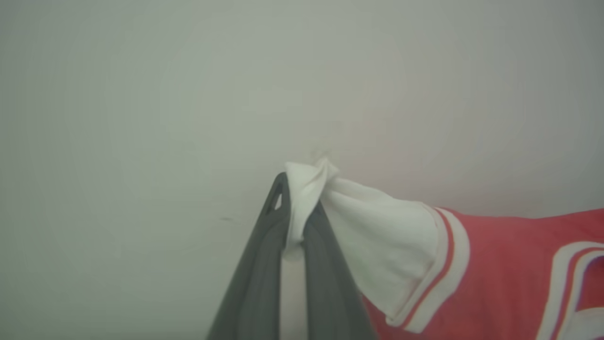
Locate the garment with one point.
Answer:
(499, 264)

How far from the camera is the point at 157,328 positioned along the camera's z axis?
1.232 feet

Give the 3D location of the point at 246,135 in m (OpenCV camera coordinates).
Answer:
(-0.059, -0.030, 0.254)

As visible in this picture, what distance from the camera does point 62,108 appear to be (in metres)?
0.237

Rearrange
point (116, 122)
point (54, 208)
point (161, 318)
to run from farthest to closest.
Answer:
1. point (161, 318)
2. point (54, 208)
3. point (116, 122)

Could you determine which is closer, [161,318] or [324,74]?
[324,74]

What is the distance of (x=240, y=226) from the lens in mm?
298

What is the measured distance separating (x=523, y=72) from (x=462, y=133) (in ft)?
0.306

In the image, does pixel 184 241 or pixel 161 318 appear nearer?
pixel 184 241

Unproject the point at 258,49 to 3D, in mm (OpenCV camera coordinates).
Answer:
(-40, -110, 223)

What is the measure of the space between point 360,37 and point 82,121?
0.306 metres

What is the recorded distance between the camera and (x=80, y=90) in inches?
9.08

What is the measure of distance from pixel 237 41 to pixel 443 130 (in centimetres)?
24.0

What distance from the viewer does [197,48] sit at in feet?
0.724

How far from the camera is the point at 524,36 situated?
0.241 metres

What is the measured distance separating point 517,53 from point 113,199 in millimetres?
498

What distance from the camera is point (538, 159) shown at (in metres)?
0.275

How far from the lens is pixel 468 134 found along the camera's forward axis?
0.260 metres
